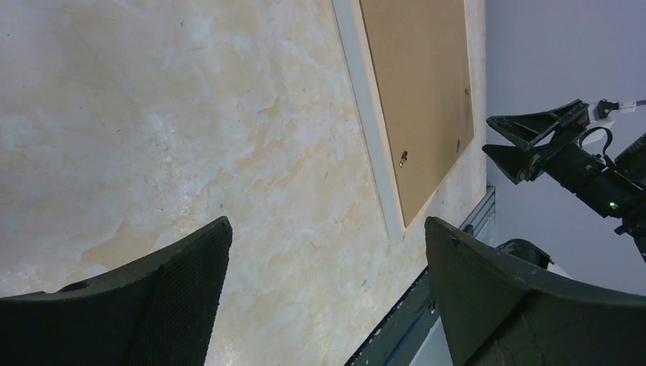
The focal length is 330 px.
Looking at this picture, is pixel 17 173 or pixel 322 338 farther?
pixel 322 338

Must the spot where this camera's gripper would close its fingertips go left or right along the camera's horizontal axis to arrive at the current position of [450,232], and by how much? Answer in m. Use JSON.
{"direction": "right", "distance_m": 0.045}

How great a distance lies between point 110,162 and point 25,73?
0.054 m

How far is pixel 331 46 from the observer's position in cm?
32.3

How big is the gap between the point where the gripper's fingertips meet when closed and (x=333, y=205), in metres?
0.198

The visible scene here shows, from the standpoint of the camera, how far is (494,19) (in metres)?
0.743

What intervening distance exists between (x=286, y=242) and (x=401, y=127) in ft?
0.697

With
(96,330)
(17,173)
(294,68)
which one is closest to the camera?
(96,330)

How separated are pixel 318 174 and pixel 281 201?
0.174ft

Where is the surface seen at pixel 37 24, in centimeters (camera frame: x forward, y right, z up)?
(15.6, -13.9, 7.6)

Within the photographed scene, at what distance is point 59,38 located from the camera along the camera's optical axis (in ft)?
0.532

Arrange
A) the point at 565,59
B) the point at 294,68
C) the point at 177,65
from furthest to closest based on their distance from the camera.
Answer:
the point at 565,59 > the point at 294,68 > the point at 177,65

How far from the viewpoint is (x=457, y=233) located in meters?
0.120

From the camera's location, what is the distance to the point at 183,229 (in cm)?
22.1

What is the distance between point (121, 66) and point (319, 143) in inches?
6.96

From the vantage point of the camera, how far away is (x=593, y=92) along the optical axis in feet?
2.239

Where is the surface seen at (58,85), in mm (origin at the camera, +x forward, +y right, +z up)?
(164, -136, 49)

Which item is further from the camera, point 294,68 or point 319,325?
point 319,325

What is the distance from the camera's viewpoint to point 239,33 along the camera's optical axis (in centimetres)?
24.2

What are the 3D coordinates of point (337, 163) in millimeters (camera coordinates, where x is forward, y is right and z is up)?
(346, 9, 20)

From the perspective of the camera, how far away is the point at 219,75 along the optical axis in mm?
232

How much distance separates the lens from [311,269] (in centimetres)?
32.9

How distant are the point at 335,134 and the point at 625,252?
0.810 m

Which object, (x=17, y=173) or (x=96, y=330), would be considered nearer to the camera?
(x=96, y=330)

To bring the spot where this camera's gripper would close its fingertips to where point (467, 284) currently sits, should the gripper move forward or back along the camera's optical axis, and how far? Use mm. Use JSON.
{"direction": "back", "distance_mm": 44}

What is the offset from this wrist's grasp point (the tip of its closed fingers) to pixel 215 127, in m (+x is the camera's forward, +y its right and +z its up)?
(0.084, -0.080, 0.059)

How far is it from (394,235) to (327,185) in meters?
0.148
